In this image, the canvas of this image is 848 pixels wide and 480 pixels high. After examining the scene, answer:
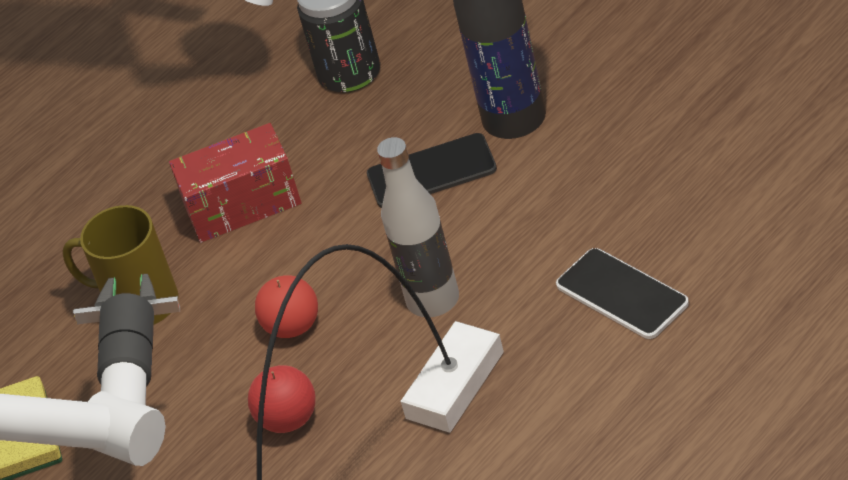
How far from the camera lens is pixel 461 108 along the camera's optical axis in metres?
3.14

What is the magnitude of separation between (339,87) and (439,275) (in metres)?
0.40

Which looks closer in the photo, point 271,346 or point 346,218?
point 271,346

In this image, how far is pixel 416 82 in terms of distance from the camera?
3.19 meters

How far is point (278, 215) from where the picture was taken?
3.07m

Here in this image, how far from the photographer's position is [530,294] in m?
2.91

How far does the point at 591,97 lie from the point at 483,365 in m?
0.44

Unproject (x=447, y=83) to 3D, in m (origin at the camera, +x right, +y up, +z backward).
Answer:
(0.028, 0.186, -3.177)

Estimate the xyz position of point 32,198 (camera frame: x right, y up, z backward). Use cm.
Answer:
(-46.5, 4.9, -317.4)

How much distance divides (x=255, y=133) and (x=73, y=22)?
439 millimetres

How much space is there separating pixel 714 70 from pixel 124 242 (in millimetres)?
711

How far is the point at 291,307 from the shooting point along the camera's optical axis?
2891 mm

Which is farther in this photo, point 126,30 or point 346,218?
point 126,30

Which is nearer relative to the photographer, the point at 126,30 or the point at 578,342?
the point at 578,342

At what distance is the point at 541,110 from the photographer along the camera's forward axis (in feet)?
10.13

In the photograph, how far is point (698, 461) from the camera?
2.71 metres

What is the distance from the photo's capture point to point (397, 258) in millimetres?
2863
